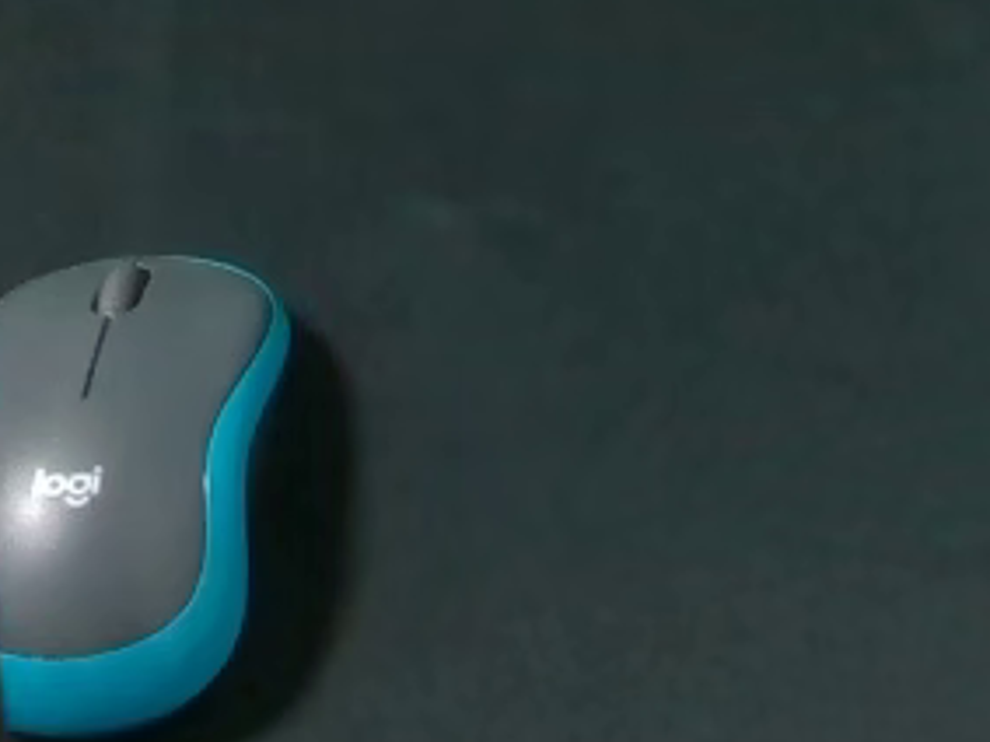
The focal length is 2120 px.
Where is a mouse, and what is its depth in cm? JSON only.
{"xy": [120, 379], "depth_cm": 37.8}
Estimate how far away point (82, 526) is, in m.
0.360
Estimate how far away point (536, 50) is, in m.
0.475
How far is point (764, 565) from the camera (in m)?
0.395
